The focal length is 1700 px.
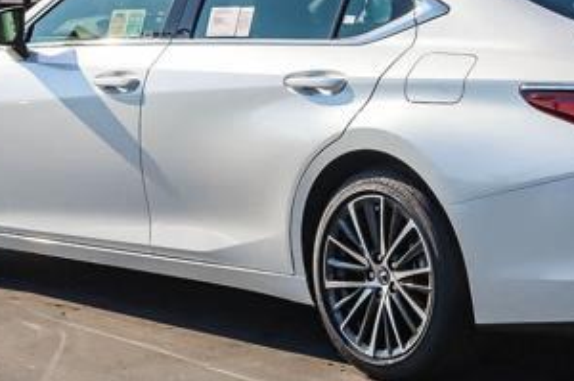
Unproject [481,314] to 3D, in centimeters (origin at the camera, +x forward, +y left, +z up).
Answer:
(536, -62, -39)

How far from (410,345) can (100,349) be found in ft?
4.52

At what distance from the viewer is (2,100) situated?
23.1 feet

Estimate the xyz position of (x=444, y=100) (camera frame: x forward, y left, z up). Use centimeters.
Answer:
(541, -50, 29)

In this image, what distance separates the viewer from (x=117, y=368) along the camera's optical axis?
6.17 meters

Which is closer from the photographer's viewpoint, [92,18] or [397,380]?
[397,380]

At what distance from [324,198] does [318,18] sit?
66 cm

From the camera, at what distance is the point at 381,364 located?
572 cm

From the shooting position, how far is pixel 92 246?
6750 millimetres

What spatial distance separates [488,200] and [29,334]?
2240 mm

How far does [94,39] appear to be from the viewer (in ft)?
22.4

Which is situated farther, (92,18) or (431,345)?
(92,18)

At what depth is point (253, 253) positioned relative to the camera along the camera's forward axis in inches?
240

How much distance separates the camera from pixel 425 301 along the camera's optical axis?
5563 mm

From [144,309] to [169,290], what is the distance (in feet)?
1.20

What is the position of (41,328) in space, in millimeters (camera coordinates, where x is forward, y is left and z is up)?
(6768, 964, -541)

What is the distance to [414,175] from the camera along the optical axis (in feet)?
18.1

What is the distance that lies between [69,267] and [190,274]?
1.64 meters

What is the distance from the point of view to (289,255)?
19.6ft

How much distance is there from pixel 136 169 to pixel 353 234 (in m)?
1.11
